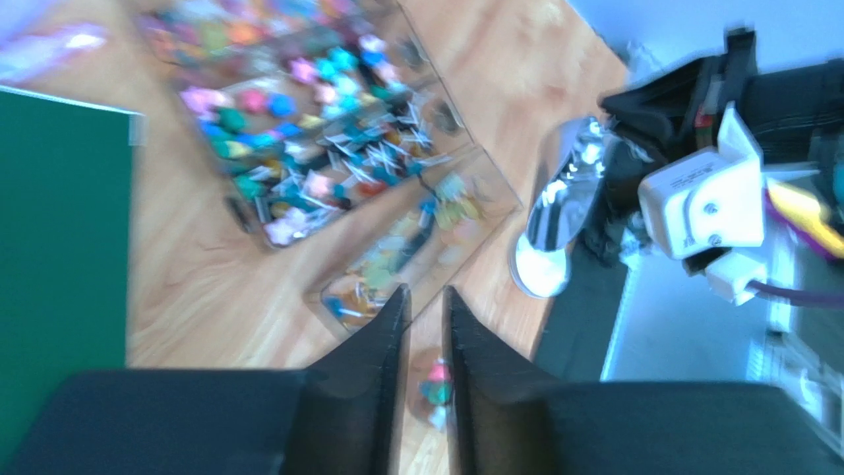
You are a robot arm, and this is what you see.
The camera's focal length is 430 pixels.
<question>How far must you still advance to be level with the green board seen at (68, 139) in millimeters?</question>
<answer>180 mm</answer>
<question>How far sideways must you move the gripper to be aligned with the green board seen at (68, 139) in millimeters?</question>
<answer>left: 272 mm</answer>
